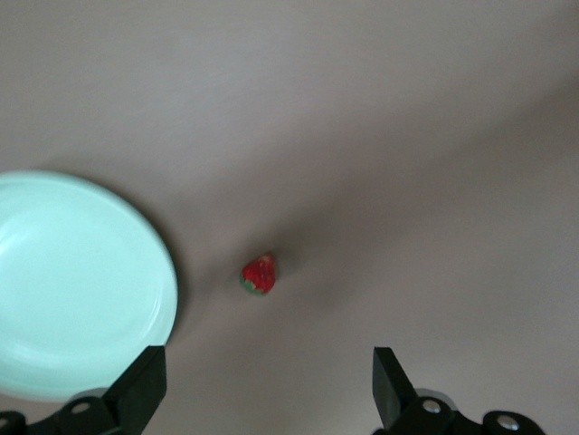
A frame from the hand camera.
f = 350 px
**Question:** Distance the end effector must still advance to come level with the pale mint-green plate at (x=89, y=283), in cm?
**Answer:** about 14.3 centimetres

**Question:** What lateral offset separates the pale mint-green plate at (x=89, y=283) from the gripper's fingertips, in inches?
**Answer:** left: 6.7 inches

